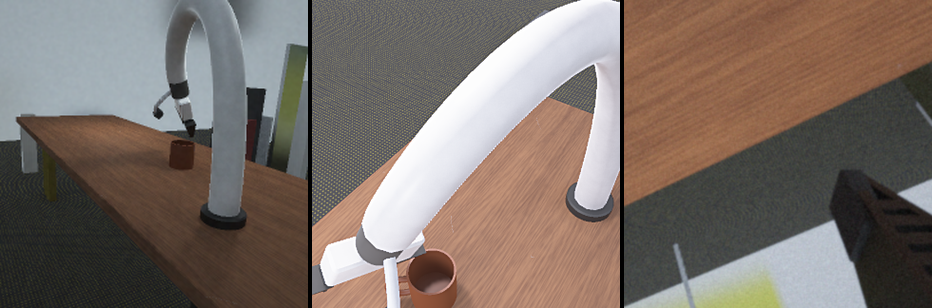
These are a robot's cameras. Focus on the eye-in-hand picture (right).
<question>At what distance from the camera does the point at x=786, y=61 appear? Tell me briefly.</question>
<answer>Approximately 24.0 cm.</answer>
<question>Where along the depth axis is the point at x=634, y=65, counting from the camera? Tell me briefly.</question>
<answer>The camera is 18.9 cm from the point at x=634, y=65.</answer>
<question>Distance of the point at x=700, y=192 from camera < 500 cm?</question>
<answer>Yes.</answer>
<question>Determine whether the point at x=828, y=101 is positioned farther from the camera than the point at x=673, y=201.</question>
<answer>No.</answer>
